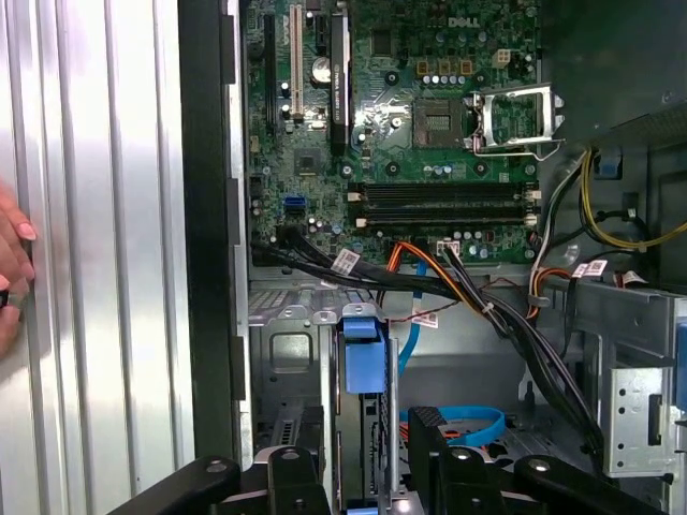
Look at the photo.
Q1. Is pixel (412, 73) in excess of 0.2 m from the lens?
[A] Yes [B] No
A1. A

Q2. Find the depth of pixel (389, 199).
[A] 0.349 m [B] 0.730 m [C] 0.167 m [D] 1.524 m
A2. A

Q3. Tell me how far into the scene pixel (52, 223) sits, measured from the camera.
[A] 0.364 m [B] 0.728 m [C] 1.456 m
A3. A

Q4. Distance of pixel (469, 250) from the lens?
[A] 0.177 m [B] 0.088 m [C] 0.356 m
A4. C

Q5. Compute the depth of pixel (500, 90) in camera coordinates.
[A] 0.122 m [B] 0.172 m [C] 0.244 m [D] 0.345 m
A5. D

Q6. How far are pixel (516, 408) and pixel (412, 73) from each other?
[A] 0.312 m [B] 0.078 m [C] 0.039 m [D] 0.156 m
A6. A

Q7. What distance separates pixel (516, 408) from the camera?
[A] 0.765 m [B] 0.391 m
A7. B

